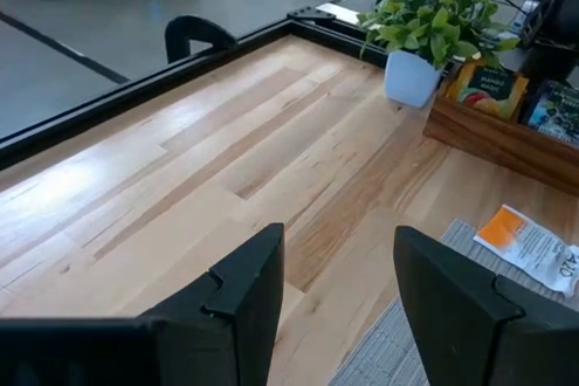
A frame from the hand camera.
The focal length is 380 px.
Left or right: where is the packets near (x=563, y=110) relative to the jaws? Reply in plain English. Relative to my fingers, the packets near (x=563, y=110) is on my right.
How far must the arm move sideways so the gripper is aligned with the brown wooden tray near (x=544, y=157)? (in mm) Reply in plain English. The off-center distance of the brown wooden tray near (x=544, y=157) from the gripper centerline is 224 mm right.
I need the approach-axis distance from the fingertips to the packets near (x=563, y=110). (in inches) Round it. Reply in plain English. The forward offset of the packets near (x=563, y=110) from the gripper's fingertips along the approach axis is 11 in.
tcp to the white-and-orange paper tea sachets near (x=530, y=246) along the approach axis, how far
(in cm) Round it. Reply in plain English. Looking down the gripper's axis, the fingertips are behind the white-and-orange paper tea sachets near (x=530, y=246) by 19 cm.
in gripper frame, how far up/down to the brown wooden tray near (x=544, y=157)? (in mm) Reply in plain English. The up/down move of the end effector in its own frame that lines it up with the brown wooden tray near (x=544, y=157) is 55 mm down.
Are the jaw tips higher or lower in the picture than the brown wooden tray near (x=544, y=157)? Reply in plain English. The jaw tips are lower in the picture.
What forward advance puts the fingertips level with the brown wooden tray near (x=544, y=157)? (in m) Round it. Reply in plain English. To be level with the brown wooden tray near (x=544, y=157), the gripper must still advance 0.27 m.
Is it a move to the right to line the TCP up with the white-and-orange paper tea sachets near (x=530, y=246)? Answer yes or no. Yes
